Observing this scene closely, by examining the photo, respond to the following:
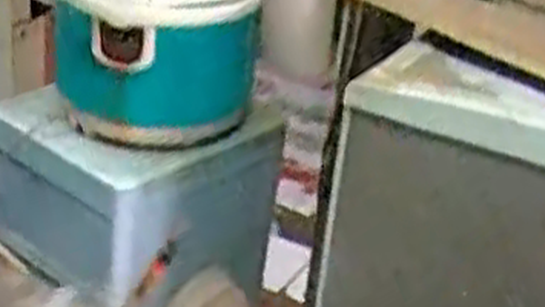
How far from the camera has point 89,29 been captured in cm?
114.1

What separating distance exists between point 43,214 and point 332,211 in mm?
469

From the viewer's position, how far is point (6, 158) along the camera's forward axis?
1.259m

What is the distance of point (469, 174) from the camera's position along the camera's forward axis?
952mm

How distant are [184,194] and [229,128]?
0.356 feet

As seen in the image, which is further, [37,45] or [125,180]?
[37,45]

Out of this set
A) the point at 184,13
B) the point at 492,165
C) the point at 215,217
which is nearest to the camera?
the point at 492,165

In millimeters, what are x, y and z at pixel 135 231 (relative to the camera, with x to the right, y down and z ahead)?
(-178, 101, 1287)

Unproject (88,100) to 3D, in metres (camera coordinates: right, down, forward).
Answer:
(-0.233, -0.067, 1.249)

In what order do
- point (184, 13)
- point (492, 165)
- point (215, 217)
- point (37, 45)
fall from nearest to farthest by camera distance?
point (492, 165), point (184, 13), point (215, 217), point (37, 45)

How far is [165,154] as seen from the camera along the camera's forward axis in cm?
124.3

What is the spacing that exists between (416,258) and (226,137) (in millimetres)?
340

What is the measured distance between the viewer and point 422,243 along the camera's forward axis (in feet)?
3.345

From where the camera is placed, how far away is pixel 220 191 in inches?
51.70

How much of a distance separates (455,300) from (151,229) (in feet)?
1.408

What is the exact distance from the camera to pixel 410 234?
1020 mm

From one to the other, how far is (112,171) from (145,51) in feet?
0.542

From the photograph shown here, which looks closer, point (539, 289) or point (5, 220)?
point (539, 289)

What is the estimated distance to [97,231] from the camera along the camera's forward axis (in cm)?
130.0

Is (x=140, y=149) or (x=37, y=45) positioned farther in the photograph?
(x=37, y=45)

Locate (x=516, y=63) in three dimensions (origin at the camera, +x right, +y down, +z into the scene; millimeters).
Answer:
(226, -83, 962)

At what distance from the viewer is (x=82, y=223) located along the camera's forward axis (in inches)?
52.06

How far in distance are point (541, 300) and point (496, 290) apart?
1.67 inches
